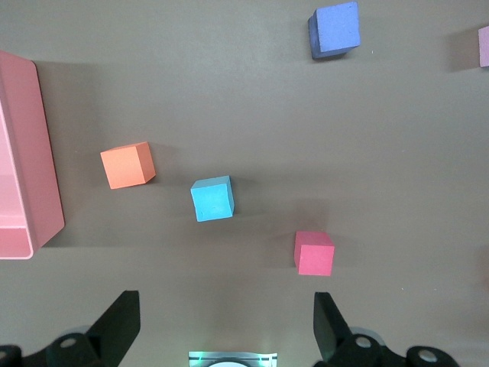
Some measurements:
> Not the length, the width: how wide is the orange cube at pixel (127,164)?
7.7 cm
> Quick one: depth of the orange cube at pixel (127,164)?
47.3 cm
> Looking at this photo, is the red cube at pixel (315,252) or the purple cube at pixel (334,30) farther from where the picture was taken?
the red cube
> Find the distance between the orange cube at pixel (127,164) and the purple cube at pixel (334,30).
37.2 cm
